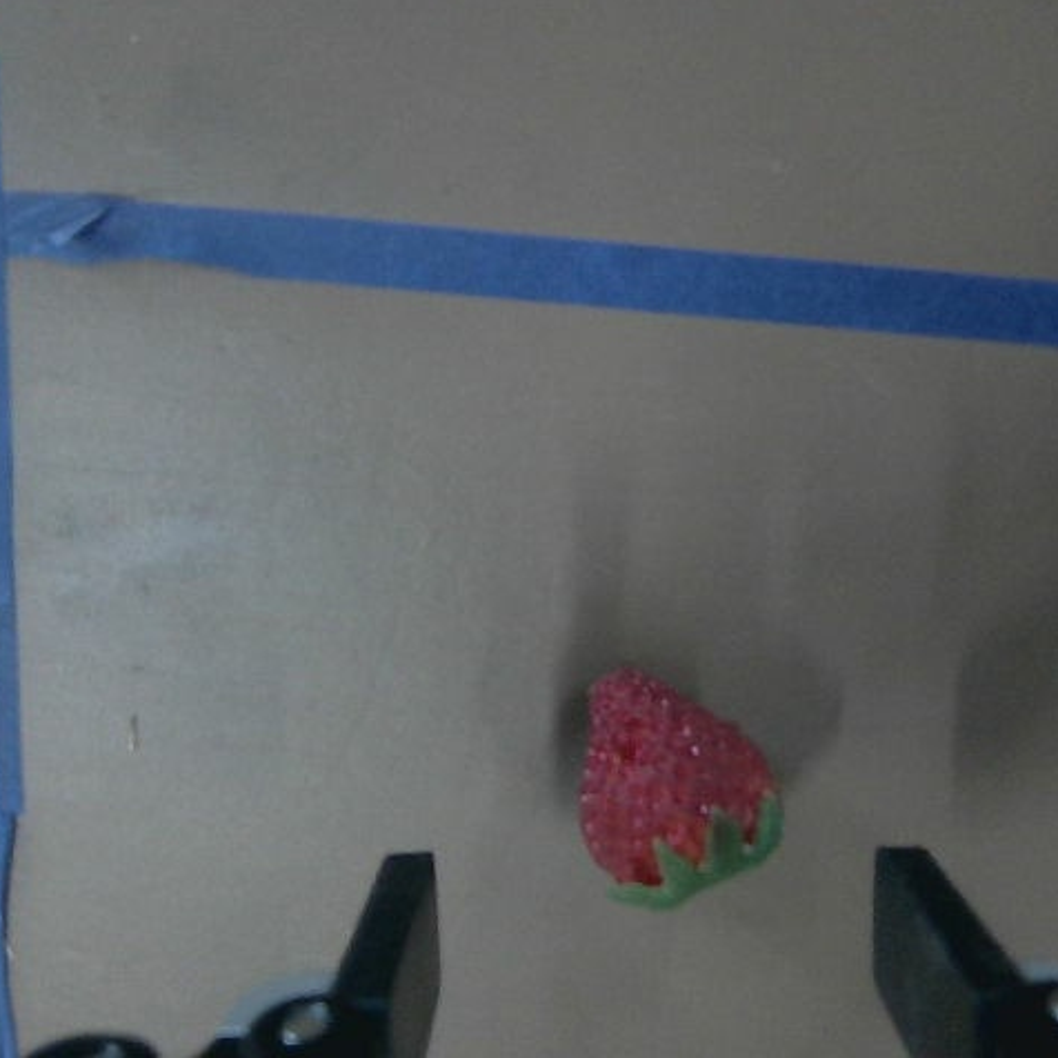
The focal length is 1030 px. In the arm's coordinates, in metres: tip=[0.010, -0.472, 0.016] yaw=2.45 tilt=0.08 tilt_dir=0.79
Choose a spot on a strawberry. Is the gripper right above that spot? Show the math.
Strawberry: at (683, 812)
Spot straight below the gripper: (652, 899)
Offset right in the image ≈ 0.005 m
Offset up in the image ≈ 0.017 m
Image right, in the arm's axes = (cos(yaw), sin(yaw)) = (cos(2.45), sin(2.45)) = (-0.770, 0.638)
Image up, in the arm's axes = (-sin(yaw), cos(yaw)) = (-0.638, -0.770)
Move = offset right × image right + offset up × image up = 0.005 × (-0.770, 0.638) + 0.017 × (-0.638, -0.770) = (-0.015, -0.010) m
Target = tip + move = (0.010, -0.472) + (-0.015, -0.010) = (-0.005, -0.482) m
Distance to move = √((-0.015)² + (-0.010)²) = 0.018 m
Lined up (within 0.02 m)? 0.018 < 0.02, so yes
